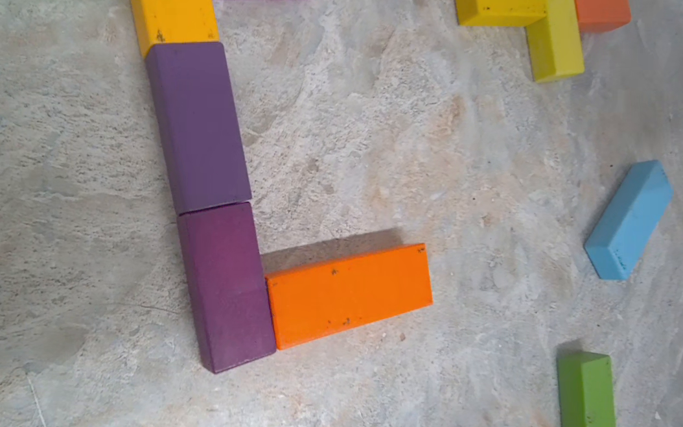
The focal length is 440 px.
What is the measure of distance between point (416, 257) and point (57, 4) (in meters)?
0.180

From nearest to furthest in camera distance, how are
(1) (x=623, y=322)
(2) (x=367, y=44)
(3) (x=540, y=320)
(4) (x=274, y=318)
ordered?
(4) (x=274, y=318), (2) (x=367, y=44), (3) (x=540, y=320), (1) (x=623, y=322)

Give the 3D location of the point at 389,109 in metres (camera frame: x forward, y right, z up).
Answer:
(0.233, 0.021, 0.048)

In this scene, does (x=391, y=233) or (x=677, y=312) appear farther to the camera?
(x=677, y=312)

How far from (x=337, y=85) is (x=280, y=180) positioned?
0.055 meters

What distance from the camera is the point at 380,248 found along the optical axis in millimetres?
224

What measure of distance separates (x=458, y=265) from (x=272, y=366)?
0.120m

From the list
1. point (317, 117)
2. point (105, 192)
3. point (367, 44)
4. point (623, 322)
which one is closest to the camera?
point (105, 192)

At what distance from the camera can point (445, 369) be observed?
0.244 meters

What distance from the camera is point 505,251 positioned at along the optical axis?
0.279 meters

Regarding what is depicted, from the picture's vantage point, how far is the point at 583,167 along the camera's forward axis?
1.085 ft

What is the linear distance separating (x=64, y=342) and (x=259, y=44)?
0.139 m

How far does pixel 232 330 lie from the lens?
15.9cm

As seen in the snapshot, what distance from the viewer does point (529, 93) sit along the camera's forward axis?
30.2cm

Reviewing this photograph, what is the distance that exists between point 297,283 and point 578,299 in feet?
0.705

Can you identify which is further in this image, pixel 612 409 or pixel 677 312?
pixel 677 312

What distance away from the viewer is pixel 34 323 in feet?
0.419

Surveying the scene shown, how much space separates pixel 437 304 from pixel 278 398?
10.0cm

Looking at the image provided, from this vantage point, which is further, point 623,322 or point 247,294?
point 623,322

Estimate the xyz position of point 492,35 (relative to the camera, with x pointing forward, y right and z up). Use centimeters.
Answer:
(28.6, 8.2, 9.6)

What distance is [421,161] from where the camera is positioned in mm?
244

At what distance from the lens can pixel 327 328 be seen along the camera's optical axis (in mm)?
185

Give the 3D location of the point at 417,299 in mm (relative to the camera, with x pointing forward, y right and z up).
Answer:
(216, 32, -38)
